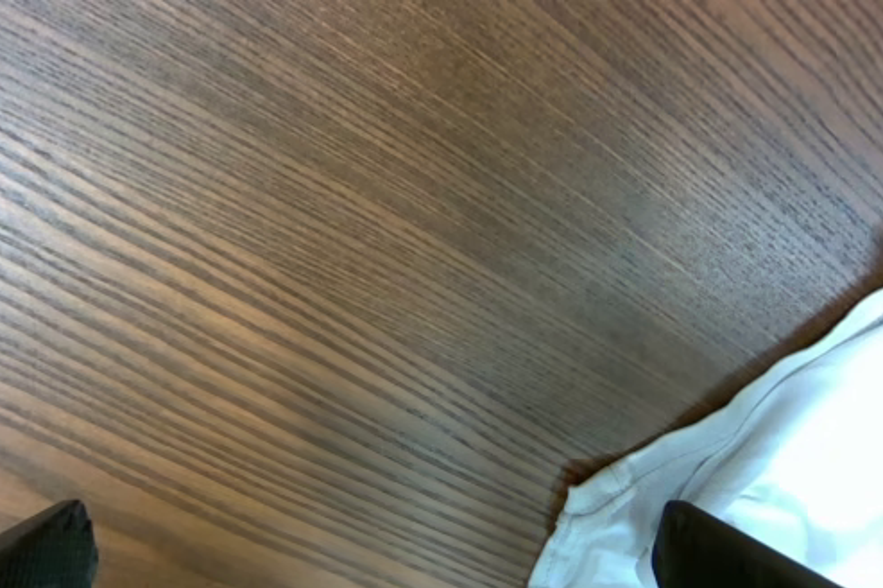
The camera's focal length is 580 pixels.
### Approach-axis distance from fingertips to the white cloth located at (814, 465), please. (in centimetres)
That'd be 11.2 centimetres.

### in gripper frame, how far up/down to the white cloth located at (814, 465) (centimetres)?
For the arm to point straight at the white cloth located at (814, 465), its up/down shift in the tool frame is 8.0 centimetres down.

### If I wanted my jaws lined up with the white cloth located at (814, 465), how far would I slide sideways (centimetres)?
Roughly 17.5 centimetres right for the white cloth located at (814, 465).

